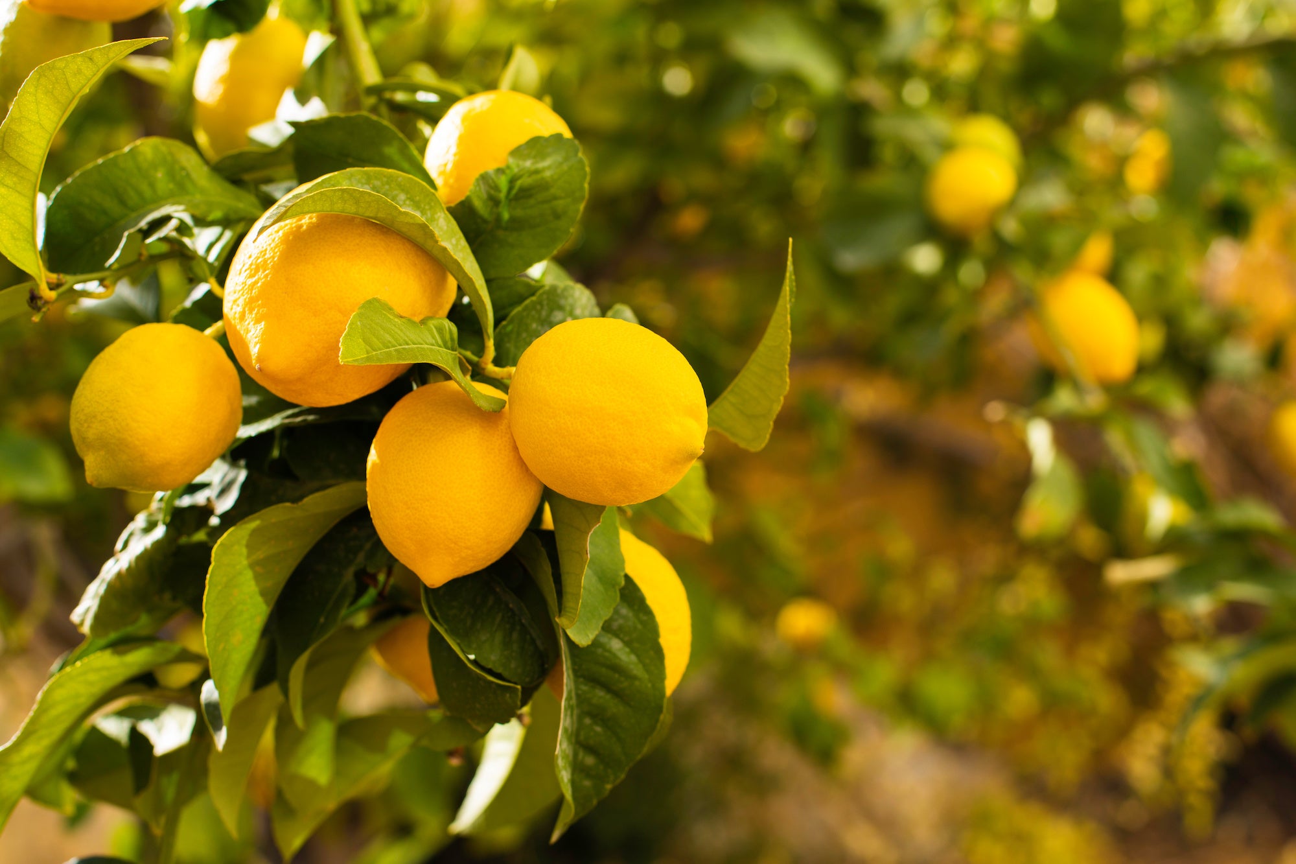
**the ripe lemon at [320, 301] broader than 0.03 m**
yes

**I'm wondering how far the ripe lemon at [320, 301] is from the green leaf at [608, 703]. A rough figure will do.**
Estimated: 0.17 m.

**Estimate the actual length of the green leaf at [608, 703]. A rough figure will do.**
It comes to about 0.09 m.

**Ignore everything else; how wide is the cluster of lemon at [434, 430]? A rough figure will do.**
About 0.19 m, judging by the image.

